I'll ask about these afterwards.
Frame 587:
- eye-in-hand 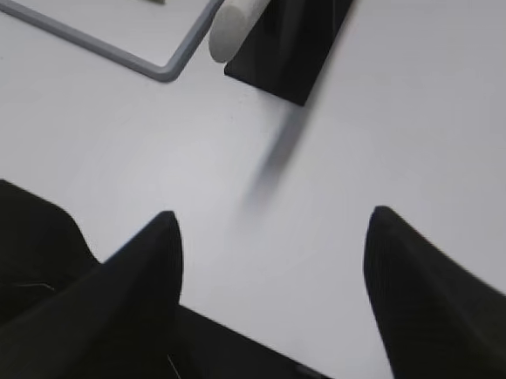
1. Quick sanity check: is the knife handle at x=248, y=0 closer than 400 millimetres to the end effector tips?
Yes
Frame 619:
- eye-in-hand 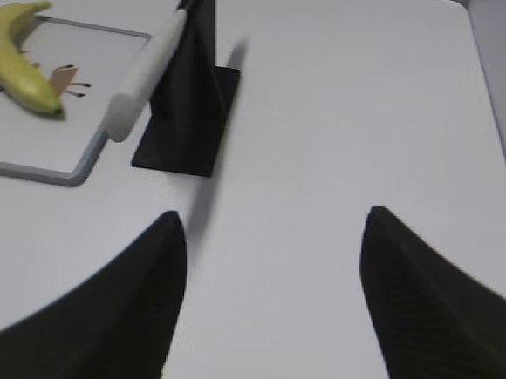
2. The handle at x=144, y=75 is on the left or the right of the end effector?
Left
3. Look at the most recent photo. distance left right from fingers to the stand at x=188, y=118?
78 millimetres to the left
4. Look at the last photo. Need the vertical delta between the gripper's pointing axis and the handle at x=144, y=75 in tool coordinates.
4 millimetres up
